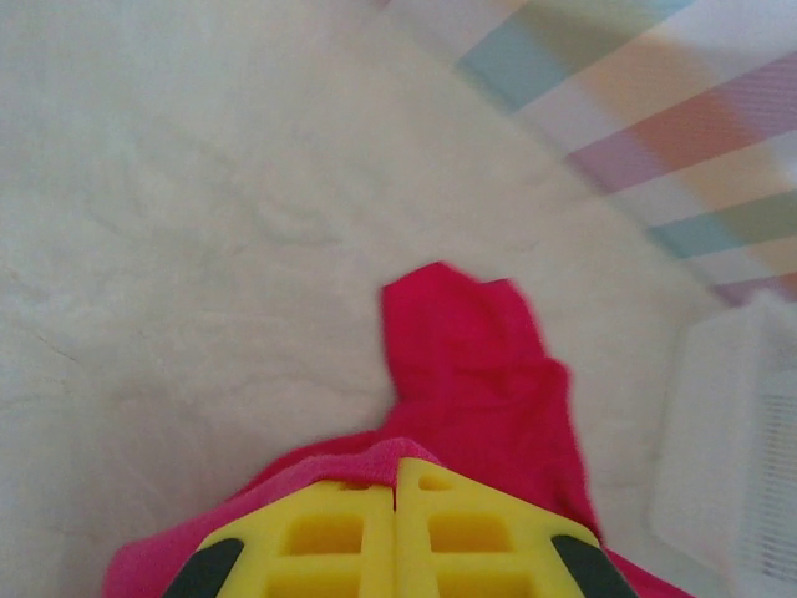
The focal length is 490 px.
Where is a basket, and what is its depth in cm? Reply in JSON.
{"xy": [735, 449], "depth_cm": 51.0}
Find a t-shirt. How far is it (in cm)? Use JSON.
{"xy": [480, 374], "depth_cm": 45.1}
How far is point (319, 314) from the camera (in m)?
0.390
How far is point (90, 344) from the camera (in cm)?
30.5
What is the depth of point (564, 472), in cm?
48.6
